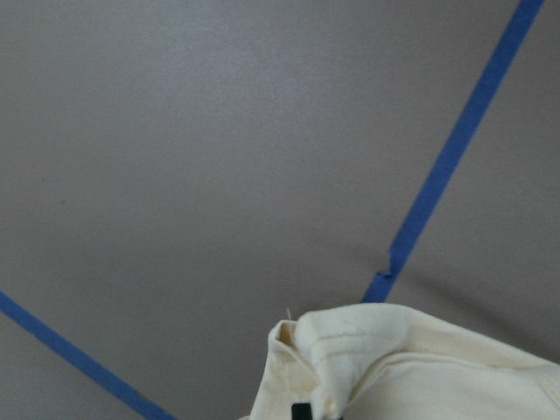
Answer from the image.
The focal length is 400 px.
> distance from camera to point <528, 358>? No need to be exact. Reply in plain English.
It's 7 inches away.
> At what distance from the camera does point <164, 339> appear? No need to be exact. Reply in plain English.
Roughly 9 inches from the viewpoint.
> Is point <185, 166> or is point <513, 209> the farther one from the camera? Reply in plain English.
The farther one is point <185, 166>.
